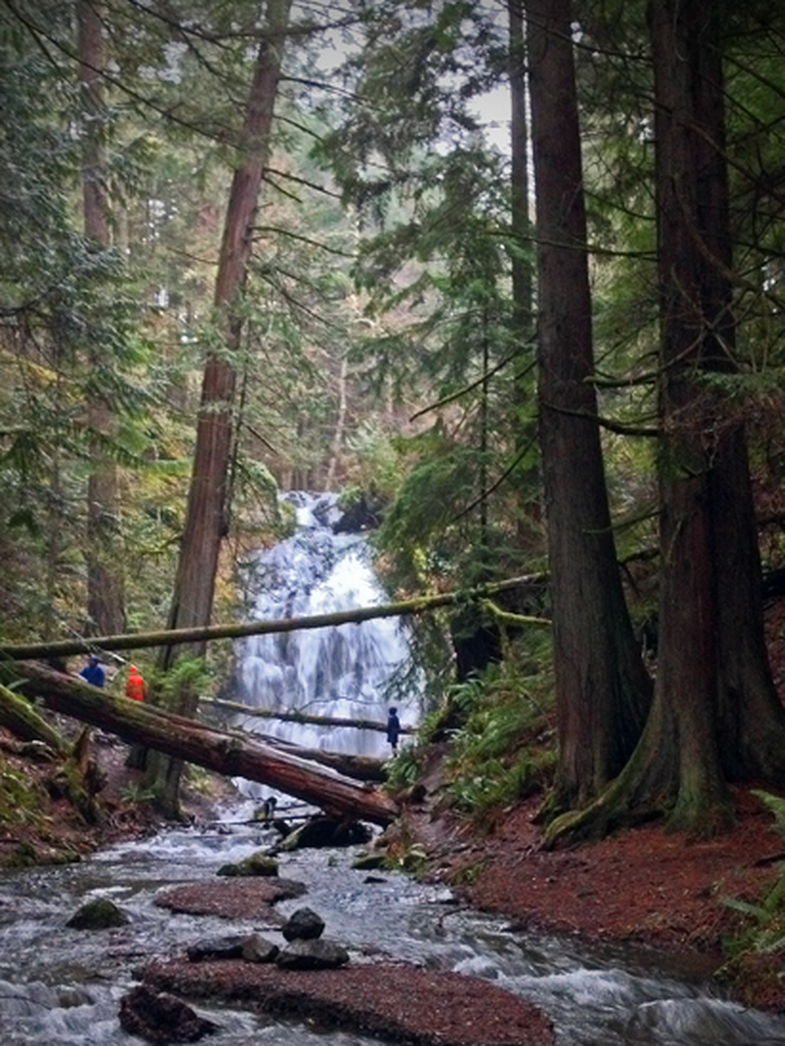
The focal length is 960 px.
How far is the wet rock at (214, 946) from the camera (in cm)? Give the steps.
Edge pixels: (186, 949), (244, 946)
Physical size ≈ 34.6 cm
Size in the image = √((244 − 186)² + (949 − 946)²) = 58 px
Depth = focal length × physical size / size in the image = 960 × 34.6 / 58 = 572.7 cm
